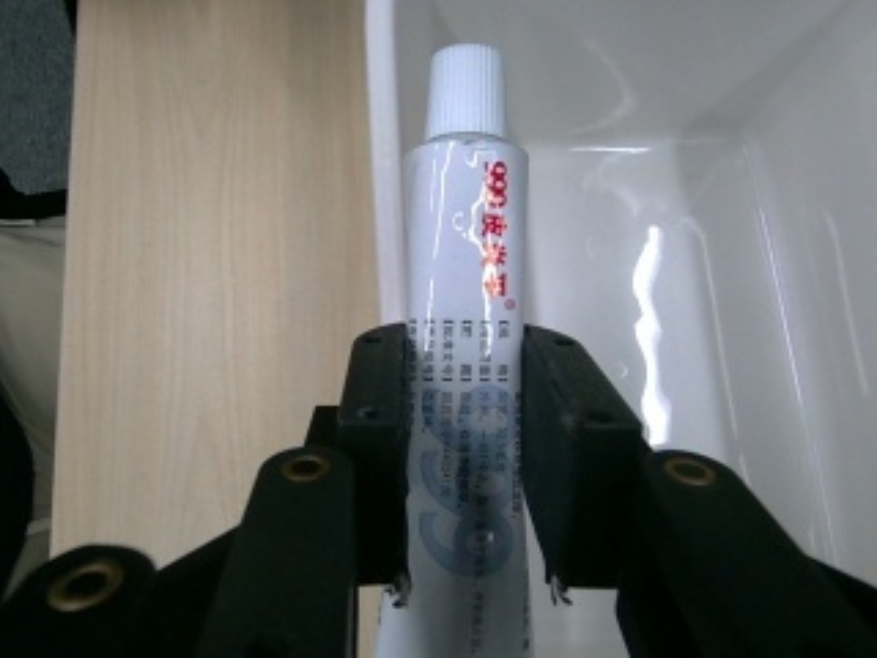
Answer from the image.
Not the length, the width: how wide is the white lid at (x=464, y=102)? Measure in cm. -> 1.4
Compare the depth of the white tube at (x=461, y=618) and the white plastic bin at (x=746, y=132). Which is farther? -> white plastic bin
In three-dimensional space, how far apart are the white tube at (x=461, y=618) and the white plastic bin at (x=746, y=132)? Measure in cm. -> 27.2
